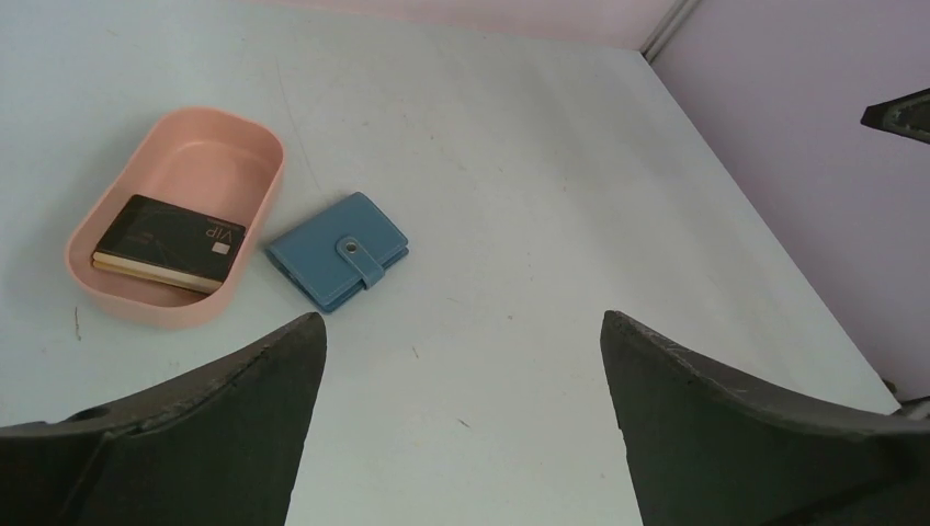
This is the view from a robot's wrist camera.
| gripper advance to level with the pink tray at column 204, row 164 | 25.0 cm |
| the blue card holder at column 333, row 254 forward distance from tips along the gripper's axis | 17.8 cm |
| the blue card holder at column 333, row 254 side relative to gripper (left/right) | Left |
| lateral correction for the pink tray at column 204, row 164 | Left |
